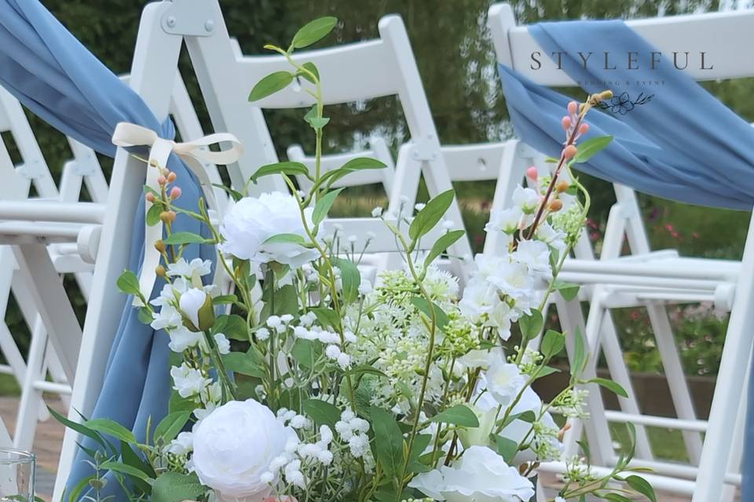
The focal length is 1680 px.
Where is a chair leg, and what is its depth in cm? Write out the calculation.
Location: (593, 399)
Opposite edges: (571, 302), (598, 463)
Apparent size = sqrt((598 - 571)**2 + (463 - 302)**2) = 163 px
True size ~ 29.9 cm
Depth = focal length * true size / apparent size = 1680 * 29.9 / 163 = 308.2 cm
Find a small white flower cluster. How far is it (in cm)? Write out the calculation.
Location: (513, 268)
Opposite edges: (489, 325), (539, 196)
Apparent size = sqrt((539 - 489)**2 + (325 - 196)**2) = 138 px
True size ~ 12.8 cm
Depth = focal length * true size / apparent size = 1680 * 12.8 / 138 = 155.8 cm
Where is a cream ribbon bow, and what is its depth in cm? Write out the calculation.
Location: (153, 172)
Opposite edges: (134, 304), (183, 143)
Apparent size = sqrt((183 - 134)**2 + (304 - 143)**2) = 168 px
True size ~ 19.3 cm
Depth = focal length * true size / apparent size = 1680 * 19.3 / 168 = 193.0 cm
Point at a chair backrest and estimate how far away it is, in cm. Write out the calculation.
Location: (366, 84)
Opposite edges: (234, 44), (470, 249)
Apparent size = sqrt((470 - 234)**2 + (249 - 44)**2) = 313 px
True size ~ 50.0 cm
Depth = focal length * true size / apparent size = 1680 * 50.0 / 313 = 268.4 cm
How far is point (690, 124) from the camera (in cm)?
223.6
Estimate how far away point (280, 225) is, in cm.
160.3
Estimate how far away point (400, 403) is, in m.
1.606
